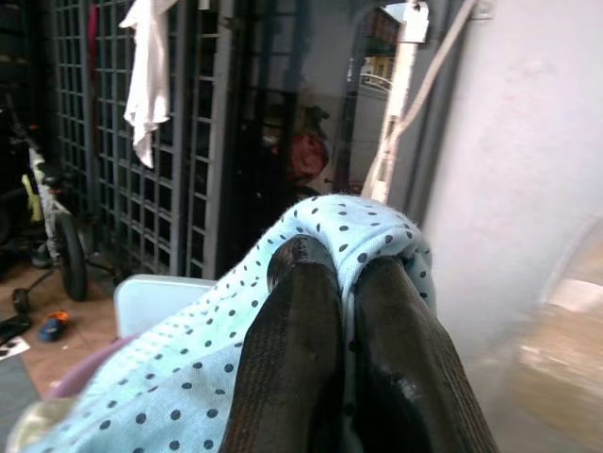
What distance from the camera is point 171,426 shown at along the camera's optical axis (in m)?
0.085

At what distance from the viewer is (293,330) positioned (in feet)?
0.199

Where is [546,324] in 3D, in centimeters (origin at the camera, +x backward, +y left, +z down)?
(-25.0, -15.9, 6.8)

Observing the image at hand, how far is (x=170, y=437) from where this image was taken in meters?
0.085

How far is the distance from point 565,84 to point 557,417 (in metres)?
0.599

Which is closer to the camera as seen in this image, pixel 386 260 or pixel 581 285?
pixel 386 260

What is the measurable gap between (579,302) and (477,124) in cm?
56.1

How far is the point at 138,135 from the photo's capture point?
1463 mm

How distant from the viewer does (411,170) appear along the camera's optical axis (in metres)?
0.798

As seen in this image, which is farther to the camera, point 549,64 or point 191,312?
point 549,64

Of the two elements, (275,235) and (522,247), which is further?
(522,247)

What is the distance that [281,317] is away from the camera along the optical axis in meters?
0.063

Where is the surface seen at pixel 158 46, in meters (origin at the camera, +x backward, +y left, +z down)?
(-1.290, 0.483, -0.583)

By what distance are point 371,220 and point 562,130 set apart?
71.8 cm

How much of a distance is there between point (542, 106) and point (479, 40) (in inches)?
6.57

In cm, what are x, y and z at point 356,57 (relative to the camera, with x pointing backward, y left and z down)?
(-96.4, -13.6, -40.9)

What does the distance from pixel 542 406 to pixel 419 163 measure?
0.610 meters

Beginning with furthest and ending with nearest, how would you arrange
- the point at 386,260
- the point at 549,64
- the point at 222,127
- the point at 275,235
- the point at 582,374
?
the point at 222,127 → the point at 549,64 → the point at 582,374 → the point at 275,235 → the point at 386,260

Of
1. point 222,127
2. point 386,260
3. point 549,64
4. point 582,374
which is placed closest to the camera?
point 386,260

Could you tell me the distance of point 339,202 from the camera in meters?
0.096

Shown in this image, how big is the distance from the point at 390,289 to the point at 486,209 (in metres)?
0.775

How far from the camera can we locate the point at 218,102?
122.2 centimetres

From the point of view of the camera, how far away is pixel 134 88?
1389 millimetres
